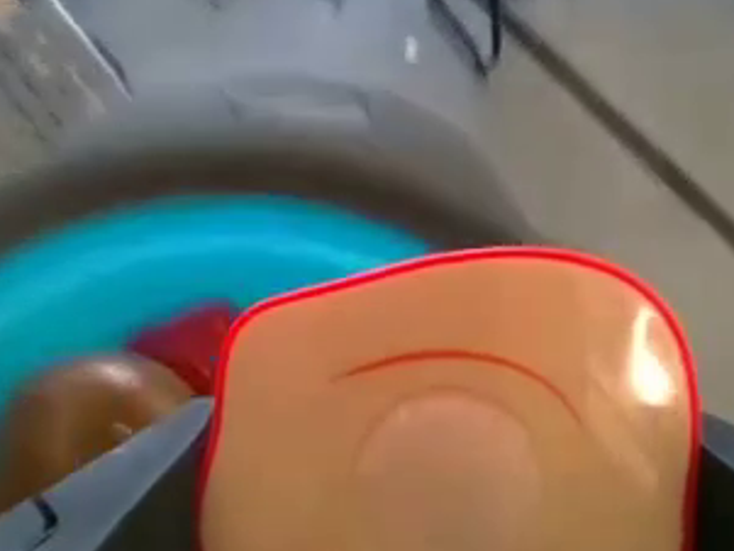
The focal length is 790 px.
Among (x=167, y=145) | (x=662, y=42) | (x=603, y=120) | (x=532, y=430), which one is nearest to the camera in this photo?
(x=532, y=430)

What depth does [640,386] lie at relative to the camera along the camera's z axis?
0.287ft

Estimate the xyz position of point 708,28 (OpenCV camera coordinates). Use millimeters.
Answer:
(868, -630, 2012)

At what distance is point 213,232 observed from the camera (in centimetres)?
19.1

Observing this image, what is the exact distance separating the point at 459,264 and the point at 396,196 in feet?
0.315

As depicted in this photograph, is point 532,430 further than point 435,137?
No

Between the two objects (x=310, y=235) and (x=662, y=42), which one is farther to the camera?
(x=662, y=42)

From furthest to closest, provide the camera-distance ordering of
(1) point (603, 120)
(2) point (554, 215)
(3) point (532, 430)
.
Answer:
(1) point (603, 120), (2) point (554, 215), (3) point (532, 430)

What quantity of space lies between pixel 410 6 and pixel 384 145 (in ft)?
5.642

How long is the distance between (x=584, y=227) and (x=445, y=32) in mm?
552

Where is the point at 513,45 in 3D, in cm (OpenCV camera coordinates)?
(33.2, -52.4, 180.2)

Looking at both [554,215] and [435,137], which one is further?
[554,215]

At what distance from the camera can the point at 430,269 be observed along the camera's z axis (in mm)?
93

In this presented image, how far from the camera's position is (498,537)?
8.6 centimetres

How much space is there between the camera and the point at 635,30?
1935 millimetres

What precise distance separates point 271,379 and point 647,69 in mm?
1972

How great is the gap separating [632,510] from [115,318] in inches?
5.28

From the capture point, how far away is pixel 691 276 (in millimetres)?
1586

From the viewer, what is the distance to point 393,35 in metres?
1.737

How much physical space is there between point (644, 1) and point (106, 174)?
2.089m

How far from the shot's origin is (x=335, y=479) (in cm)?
8.9

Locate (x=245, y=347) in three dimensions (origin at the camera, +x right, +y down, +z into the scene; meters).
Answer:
(-0.014, 0.009, 0.094)

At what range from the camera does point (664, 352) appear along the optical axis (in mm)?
89
